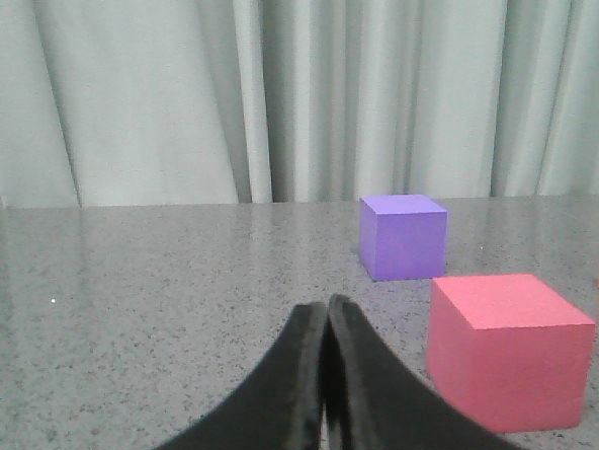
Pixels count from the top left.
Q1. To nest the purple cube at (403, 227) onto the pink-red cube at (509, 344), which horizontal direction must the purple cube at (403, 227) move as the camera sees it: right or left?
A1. right

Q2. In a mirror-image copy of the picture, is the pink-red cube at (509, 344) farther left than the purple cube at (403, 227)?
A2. yes

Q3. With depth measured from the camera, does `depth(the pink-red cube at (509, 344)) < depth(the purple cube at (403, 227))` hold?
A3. yes

